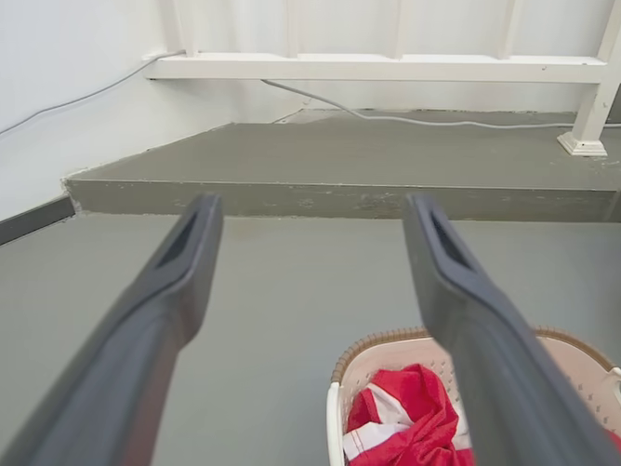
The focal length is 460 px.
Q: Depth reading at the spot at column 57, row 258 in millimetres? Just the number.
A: 772
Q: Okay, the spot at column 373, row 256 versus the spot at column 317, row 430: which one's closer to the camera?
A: spot at column 317, row 430
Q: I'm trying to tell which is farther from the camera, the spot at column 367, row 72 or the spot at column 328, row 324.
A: spot at column 367, row 72
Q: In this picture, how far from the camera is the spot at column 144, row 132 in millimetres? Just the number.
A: 880
